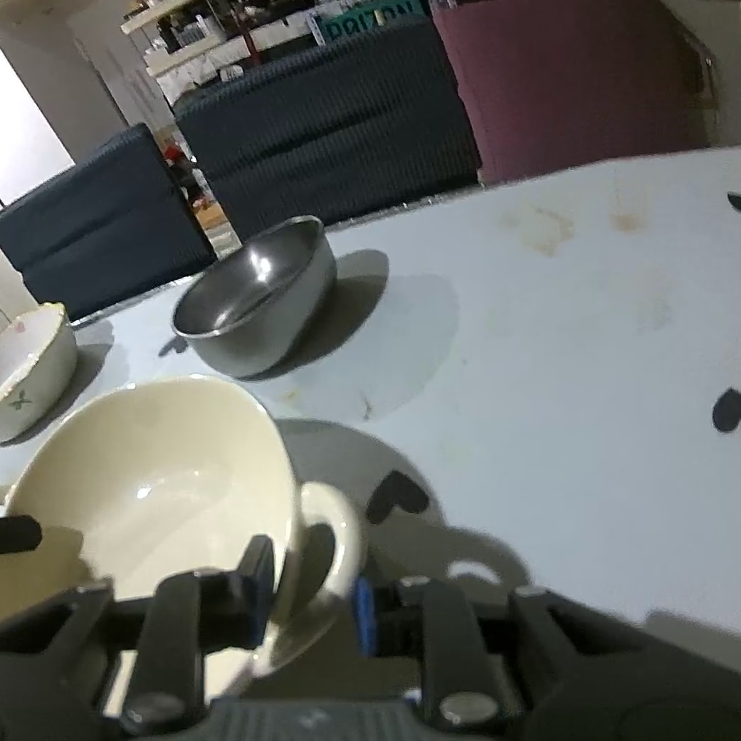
The distance from the camera to the steel bowl located at x=263, y=311 is 27.3 cm.
The depth of the white bowl located at x=21, y=395 is 36.6 cm.
The span of the steel bowl located at x=263, y=311 from edge to edge is 10.0 cm.
